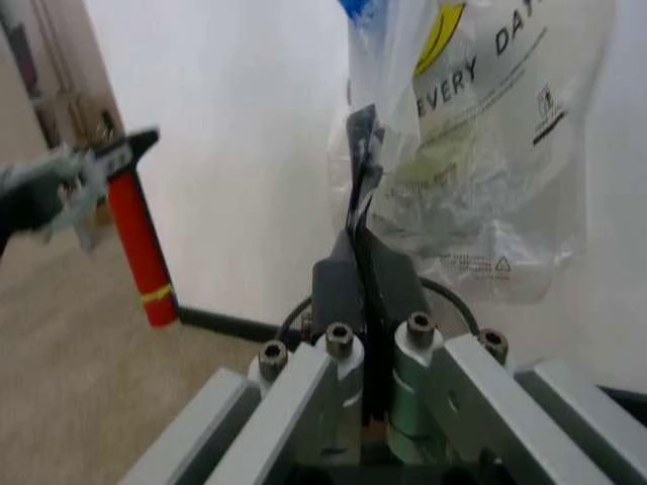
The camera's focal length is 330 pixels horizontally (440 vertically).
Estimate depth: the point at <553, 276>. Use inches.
The point at <553, 276> has a depth from the camera of 18.9 in.
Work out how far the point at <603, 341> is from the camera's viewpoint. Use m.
Along the camera's viewing axis, the point at <603, 341> is 0.486 m out.
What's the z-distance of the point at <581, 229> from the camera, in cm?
From where the picture was taken, the point at <581, 229> is about 44.6 cm away.
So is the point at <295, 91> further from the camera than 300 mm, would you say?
yes
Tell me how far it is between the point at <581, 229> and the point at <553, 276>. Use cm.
The segment joining the point at <581, 229> and the point at <553, 276> has a length of 6.3 cm.
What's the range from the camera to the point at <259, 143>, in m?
The point at <259, 143> is at a depth of 0.667 m.
